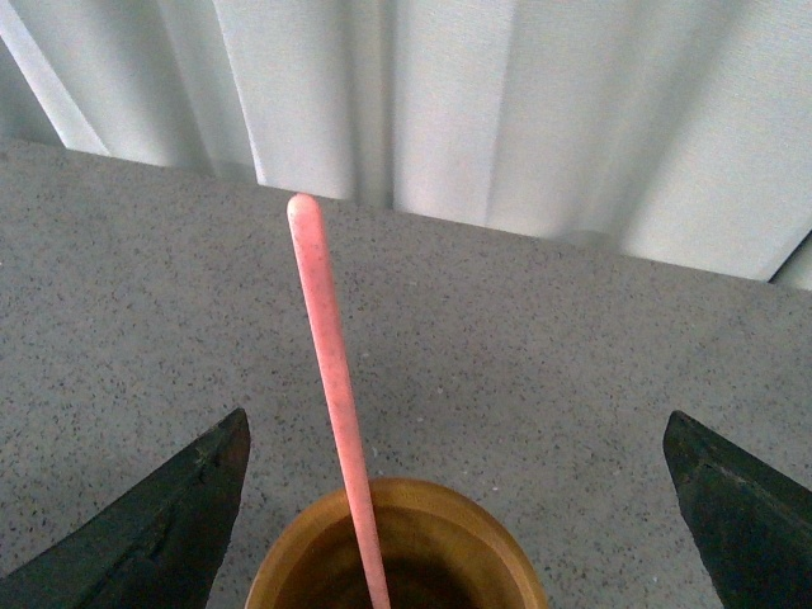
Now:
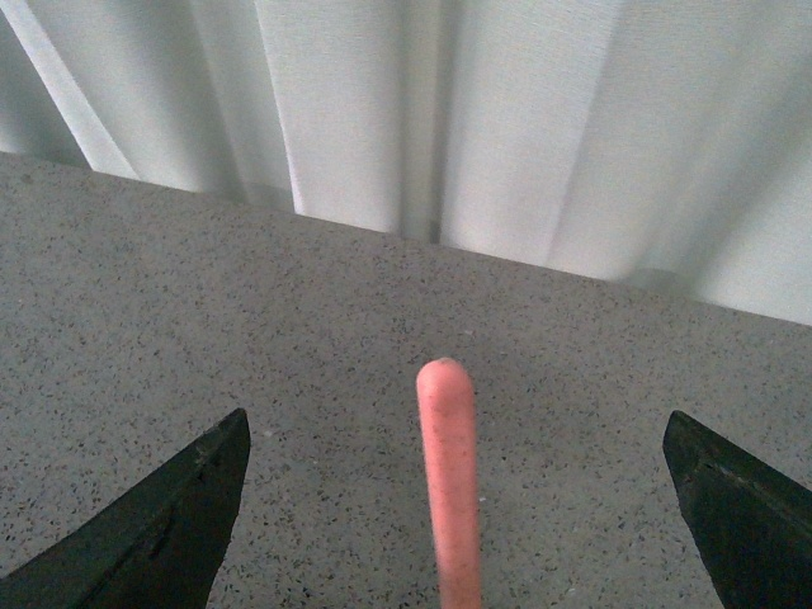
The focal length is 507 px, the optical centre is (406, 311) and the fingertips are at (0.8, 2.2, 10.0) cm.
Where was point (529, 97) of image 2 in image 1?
[455, 67]
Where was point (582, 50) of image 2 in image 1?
[493, 23]
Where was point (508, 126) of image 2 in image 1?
[440, 94]
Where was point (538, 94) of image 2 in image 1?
[462, 64]
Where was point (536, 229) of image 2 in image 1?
[473, 190]
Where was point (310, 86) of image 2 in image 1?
[263, 62]
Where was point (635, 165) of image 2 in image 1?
[552, 127]
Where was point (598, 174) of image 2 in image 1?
[521, 136]
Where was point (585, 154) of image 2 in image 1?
[507, 118]
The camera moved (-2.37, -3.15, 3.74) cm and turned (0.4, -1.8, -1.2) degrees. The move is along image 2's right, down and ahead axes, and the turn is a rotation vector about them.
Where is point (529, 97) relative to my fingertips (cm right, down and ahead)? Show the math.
Same point in image 1: (455, 67)
Lens distortion: small
Corrected for the turn = (455, 67) rotated by (-0.4, 1.8, 1.2) degrees = (476, 72)
Shift in x = 476 - 529 = -53 px
Pixels from centre = 476 - 406 = 70 px
Depth = (focal length * move right - pixels from centre * move ahead) / shift = (507 * (-2.37) - 70 * 3.74) / (-53) = (-1201.59 - 261.8) / (-53) = -1463.39 / (-53) = 27.6 cm
Right of the camera = (x - centre x) * depth / focal length = (529 - 406) * 27.6 / 507 = 6.7 cm
Down from the camera = (y - centre y) * depth / focal length = (97 - 311) * 27.6 / 507 = -11.6 cm
From the fingertips = (right, down, depth) - fingertips = (6.7, -11.6, 27.6) - (0.8, 2.2, 10.0) = (5.9, -13.8, 17.6) cm
Between the fingers? no
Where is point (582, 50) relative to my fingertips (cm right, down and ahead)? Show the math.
Same point in image 1: (493, 23)
Lens distortion: small
Corrected for the turn = (493, 23) rotated by (-0.4, 1.8, 1.2) degrees = (515, 28)
Shift in x = 515 - 582 = -67 px
Pixels from centre = 515 - 406 = 109 px
Depth = (focal length * move right - pixels from centre * move ahead) / shift = (507 * (-2.37) - 109 * 3.74) / (-67) = (-1201.59 - 407.66) / (-67) = -1609.25 / (-67) = 24.0 cm
Right of the camera ≈ 8.4 cm
Down from the camera ≈ -12.5 cm
From the fingertips = (right, down, depth) - fingertips = (8.4, -12.5, 24.0) - (0.8, 2.2, 10.0) = (7.6, -14.7, 14.0) cm
Between the fingers? no
